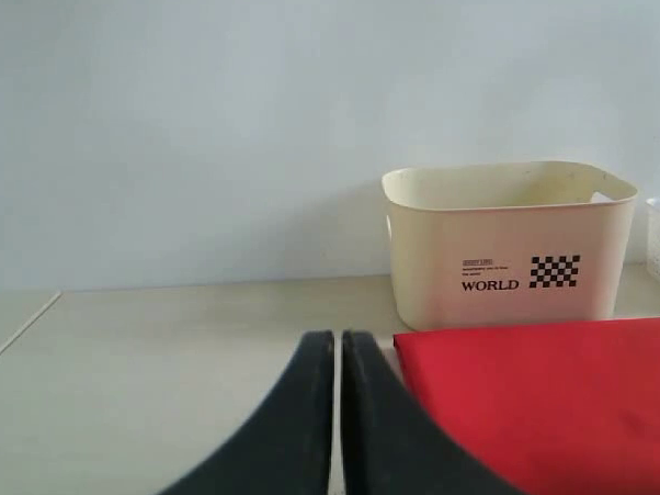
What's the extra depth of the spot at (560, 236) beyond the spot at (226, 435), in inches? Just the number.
2.7
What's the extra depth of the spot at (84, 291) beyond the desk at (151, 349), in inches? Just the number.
5.5
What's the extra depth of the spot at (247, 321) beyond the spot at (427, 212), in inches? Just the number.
4.4
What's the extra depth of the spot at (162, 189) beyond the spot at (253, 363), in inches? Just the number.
4.6
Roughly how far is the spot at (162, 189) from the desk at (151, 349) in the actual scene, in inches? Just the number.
7.8
